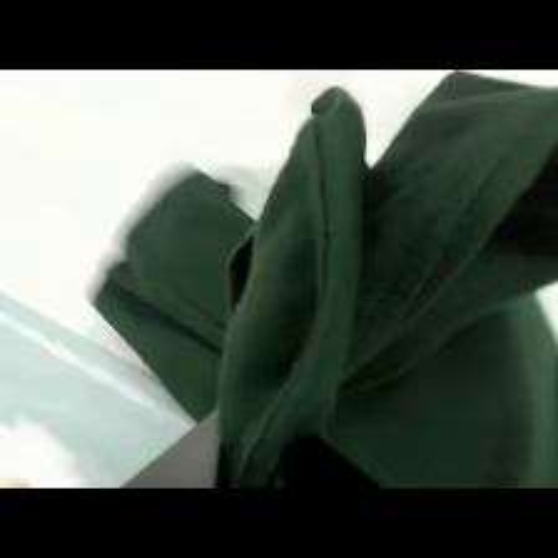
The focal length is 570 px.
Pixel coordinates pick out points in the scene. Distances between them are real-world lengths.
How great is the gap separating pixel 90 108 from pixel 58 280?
13.9 centimetres

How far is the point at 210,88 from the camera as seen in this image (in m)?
0.41

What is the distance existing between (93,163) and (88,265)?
0.08 metres

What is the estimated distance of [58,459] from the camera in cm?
41.9

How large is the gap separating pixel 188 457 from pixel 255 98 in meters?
0.31

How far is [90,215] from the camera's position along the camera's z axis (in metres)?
0.44

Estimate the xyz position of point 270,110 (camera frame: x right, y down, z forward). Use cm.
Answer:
(1.9, -13.7, 39.1)

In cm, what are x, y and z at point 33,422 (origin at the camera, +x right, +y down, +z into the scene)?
(-15.8, 8.5, 43.4)

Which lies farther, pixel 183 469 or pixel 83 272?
pixel 83 272

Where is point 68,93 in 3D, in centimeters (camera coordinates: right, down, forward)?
(-14.0, -17.5, 46.2)

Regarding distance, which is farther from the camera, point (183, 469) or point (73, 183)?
point (73, 183)

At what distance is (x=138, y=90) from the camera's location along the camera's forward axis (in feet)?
1.43

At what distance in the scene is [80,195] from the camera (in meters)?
0.45

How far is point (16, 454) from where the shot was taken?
43.4 cm

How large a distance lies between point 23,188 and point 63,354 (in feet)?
0.48

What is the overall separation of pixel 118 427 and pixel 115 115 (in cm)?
23.7

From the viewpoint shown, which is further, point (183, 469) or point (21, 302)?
point (21, 302)

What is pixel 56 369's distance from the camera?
1.423 ft

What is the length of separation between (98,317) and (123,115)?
15.7 centimetres

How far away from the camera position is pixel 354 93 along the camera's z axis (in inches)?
14.46

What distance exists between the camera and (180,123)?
42.0 cm
